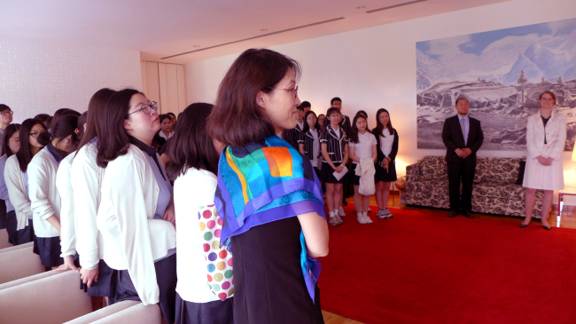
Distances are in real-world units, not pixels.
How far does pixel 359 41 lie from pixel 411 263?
5.28 metres

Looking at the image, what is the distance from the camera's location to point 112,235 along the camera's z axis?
168 centimetres

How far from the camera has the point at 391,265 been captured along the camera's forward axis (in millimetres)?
3734

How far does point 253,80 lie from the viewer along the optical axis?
3.42 feet

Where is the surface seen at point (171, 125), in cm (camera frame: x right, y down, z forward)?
(-171, -53, 538)

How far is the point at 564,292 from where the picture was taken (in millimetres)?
3074

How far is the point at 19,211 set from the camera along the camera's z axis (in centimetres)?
298

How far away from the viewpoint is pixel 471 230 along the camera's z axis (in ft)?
16.0

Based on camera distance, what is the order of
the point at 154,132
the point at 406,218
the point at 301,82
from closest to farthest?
1. the point at 154,132
2. the point at 406,218
3. the point at 301,82

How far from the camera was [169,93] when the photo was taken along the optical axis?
1094cm

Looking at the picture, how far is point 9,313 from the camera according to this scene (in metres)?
1.78

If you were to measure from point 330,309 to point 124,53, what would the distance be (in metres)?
8.38

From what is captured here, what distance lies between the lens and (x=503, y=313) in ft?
9.08

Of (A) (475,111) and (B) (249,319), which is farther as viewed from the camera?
(A) (475,111)

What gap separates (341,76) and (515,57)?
3.25 meters

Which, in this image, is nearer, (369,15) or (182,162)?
(182,162)

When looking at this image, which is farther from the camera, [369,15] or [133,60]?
[133,60]

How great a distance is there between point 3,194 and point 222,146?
3.12 m

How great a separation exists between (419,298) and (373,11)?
5069 millimetres

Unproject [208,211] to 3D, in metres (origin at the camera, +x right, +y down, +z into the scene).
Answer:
(-0.31, 0.20, 1.44)

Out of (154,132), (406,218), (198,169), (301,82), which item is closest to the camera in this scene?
(198,169)

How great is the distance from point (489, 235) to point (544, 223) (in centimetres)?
93

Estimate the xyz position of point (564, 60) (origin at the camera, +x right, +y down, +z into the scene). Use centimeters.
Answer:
(428, -157, 567)
